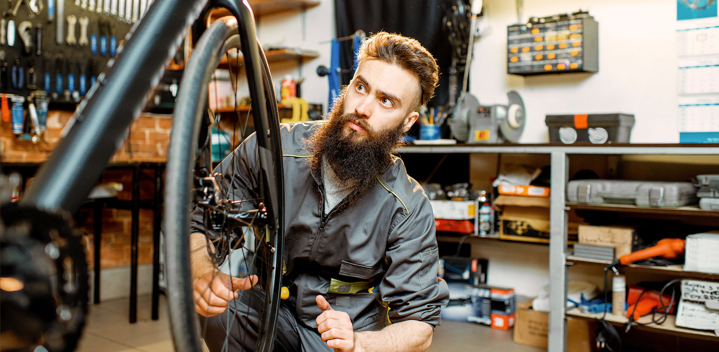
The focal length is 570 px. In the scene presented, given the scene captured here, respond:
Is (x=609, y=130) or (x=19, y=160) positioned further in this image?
(x=19, y=160)

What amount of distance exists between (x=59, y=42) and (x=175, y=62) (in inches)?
28.7

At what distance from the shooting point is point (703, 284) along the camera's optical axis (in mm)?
2232

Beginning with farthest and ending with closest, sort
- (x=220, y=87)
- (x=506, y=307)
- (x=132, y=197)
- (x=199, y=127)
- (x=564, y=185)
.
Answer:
(x=220, y=87), (x=132, y=197), (x=506, y=307), (x=564, y=185), (x=199, y=127)

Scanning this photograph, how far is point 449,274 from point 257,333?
194cm

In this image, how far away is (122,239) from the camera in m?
3.75

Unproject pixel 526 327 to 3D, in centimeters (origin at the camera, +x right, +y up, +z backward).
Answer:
(82, -74, -277)

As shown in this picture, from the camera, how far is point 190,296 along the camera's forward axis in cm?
63

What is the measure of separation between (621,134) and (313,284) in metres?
1.75

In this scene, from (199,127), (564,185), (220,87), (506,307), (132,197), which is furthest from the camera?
(220,87)

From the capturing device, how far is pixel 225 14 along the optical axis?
106 cm

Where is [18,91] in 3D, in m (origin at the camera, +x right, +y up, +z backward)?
(-1.93, 0.48, -3.20)

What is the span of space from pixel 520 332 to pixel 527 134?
3.57 feet

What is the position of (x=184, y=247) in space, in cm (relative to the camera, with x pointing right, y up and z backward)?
(-19, -8, -62)

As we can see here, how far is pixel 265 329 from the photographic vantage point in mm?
1229

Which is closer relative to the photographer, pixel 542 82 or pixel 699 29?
pixel 699 29

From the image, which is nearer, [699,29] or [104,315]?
[699,29]

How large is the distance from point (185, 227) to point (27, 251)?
6.6 inches

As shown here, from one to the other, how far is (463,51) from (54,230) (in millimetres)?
2976

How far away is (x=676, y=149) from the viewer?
2.21 meters

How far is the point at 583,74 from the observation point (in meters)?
2.96

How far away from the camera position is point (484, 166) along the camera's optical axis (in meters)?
3.40

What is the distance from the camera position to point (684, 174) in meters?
2.70
